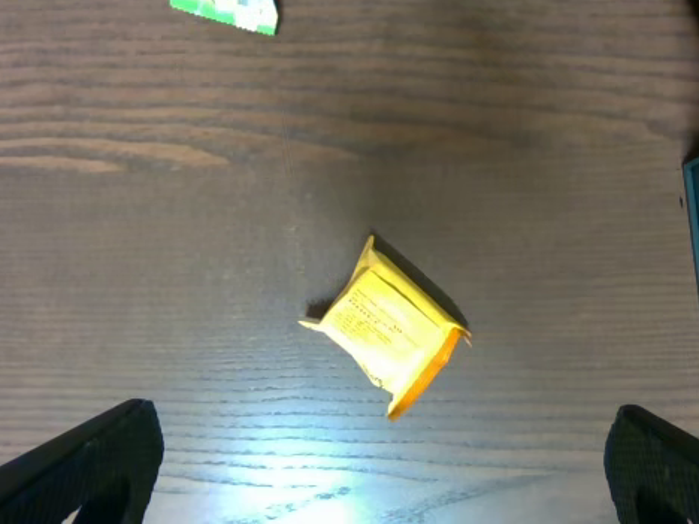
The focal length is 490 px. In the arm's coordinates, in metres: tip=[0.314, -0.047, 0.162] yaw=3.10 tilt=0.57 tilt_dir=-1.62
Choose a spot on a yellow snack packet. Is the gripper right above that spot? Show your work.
Yellow snack packet: pixel (390, 329)
Spot straight below the gripper: (374, 357)
Gap right in the image ≈ 0.007 m
Gap up in the image ≈ 0.014 m
Image right, in the arm's axes = (cos(yaw), sin(yaw)) = (cos(3.10), sin(3.10)) = (-0.999, 0.042)
Image up, in the arm's axes = (-sin(yaw), cos(yaw)) = (-0.042, -0.999)
Move = gap right × image right + gap up × image up = 0.007 × (-0.999, 0.042) + 0.014 × (-0.042, -0.999) = (-0.008, -0.014) m
New position = tip + move = (0.314, -0.047) + (-0.008, -0.014) = (0.306, -0.061) m
Distance to move = √((-0.008)² + (-0.014)²) = 0.016 m
Lined up (within 0.02 m)? 0.016 < 0.02, so yes
